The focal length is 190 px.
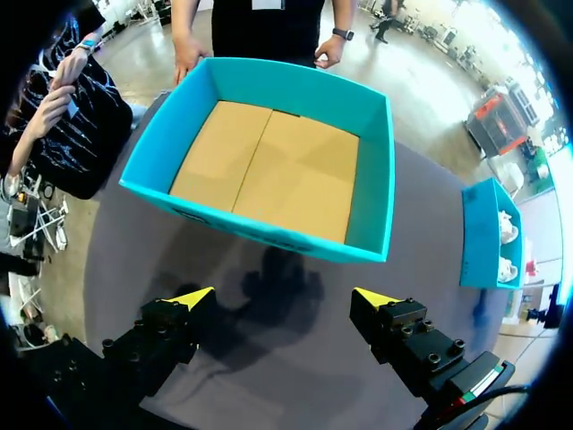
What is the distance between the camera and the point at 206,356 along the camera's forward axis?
0.275 m

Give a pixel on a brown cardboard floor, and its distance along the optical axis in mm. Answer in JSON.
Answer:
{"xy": [269, 171], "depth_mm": 354}

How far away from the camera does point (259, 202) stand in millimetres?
340

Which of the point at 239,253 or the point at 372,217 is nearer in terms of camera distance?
the point at 372,217

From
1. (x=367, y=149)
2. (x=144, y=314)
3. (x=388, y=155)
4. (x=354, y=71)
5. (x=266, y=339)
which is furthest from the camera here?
(x=354, y=71)

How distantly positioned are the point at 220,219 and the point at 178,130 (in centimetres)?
23.2

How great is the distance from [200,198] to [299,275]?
0.759 ft

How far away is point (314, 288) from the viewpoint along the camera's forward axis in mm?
321

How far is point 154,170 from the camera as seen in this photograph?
264mm

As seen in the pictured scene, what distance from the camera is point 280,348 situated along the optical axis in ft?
0.958

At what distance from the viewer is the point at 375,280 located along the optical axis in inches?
13.01

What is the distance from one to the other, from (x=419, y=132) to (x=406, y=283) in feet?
6.372

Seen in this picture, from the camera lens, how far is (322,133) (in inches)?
15.05

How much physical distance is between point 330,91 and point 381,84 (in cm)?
214.4

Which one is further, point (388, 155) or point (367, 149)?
point (367, 149)

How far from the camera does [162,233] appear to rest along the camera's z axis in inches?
12.52

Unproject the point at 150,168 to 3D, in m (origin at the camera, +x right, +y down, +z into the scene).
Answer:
(-0.225, -0.086, 0.254)

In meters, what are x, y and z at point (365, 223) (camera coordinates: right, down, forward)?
(0.122, 0.006, 0.266)
